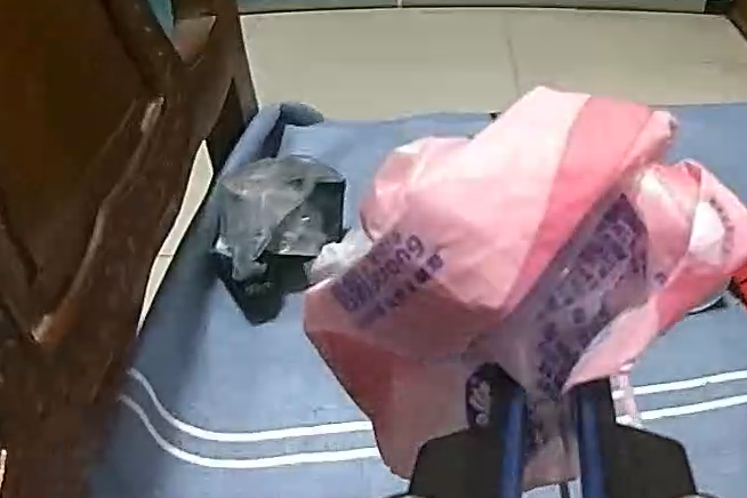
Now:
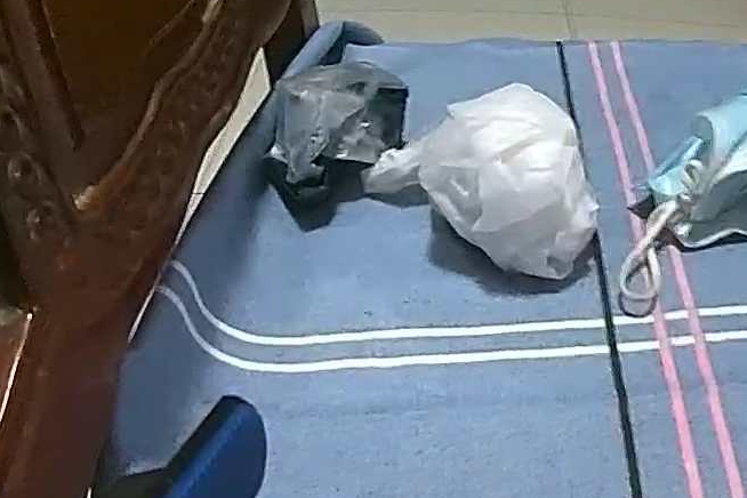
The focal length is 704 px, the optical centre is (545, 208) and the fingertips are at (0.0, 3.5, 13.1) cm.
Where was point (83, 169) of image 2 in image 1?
[38, 300]
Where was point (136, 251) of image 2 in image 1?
[94, 374]
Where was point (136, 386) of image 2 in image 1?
[106, 495]
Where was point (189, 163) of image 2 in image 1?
[138, 274]
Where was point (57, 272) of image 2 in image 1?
[24, 407]
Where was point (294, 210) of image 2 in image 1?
[242, 304]
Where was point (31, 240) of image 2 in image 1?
out of view
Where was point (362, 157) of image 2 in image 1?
[304, 250]
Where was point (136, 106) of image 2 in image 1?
[82, 227]
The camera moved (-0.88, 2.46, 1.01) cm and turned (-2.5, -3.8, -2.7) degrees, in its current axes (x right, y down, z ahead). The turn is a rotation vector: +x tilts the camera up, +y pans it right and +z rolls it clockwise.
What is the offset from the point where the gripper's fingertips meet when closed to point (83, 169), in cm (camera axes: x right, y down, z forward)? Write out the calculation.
Same point in image 1: (38, 300)
Lens distortion: too large to triangulate
Depth by eye ~ 17.1 cm
Right of the camera ~ -13.3 cm
Down from the camera ~ -1.1 cm
From the fingertips = (right, down, depth) - fingertips = (-13.3, -1.1, 17.1) - (0.0, 3.5, 13.1) = (-13.3, -4.6, 4.0) cm
Between the fingers? no
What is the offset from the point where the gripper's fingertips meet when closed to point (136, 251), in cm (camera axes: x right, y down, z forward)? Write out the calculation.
Same point in image 1: (94, 374)
Lens distortion: too large to triangulate
Depth by eye ~ 19.0 cm
Right of the camera ~ -12.6 cm
Down from the camera ~ 1.3 cm
From the fingertips = (right, down, depth) - fingertips = (-12.6, 1.3, 19.0) - (0.0, 3.5, 13.1) = (-12.6, -2.2, 5.9) cm
Between the fingers? no
